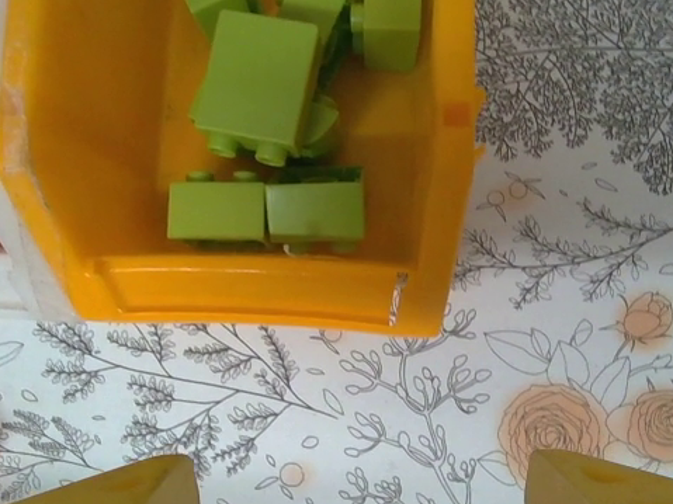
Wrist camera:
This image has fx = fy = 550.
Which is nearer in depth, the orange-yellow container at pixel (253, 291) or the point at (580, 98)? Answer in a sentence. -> Comparing the orange-yellow container at pixel (253, 291) and the point at (580, 98), the smaller distance from the camera belongs to the orange-yellow container at pixel (253, 291).
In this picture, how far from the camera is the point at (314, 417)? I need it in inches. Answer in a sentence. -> Along the camera's viewing axis, the point at (314, 417) is 8.0 inches out.
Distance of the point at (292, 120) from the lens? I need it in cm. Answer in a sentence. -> The range from the camera to the point at (292, 120) is 16.6 centimetres.
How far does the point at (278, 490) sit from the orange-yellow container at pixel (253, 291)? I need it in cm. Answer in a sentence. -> Measured point to point, the orange-yellow container at pixel (253, 291) and the point at (278, 490) are 8.3 centimetres apart.
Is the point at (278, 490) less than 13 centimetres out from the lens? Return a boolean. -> False
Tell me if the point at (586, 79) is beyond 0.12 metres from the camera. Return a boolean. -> True
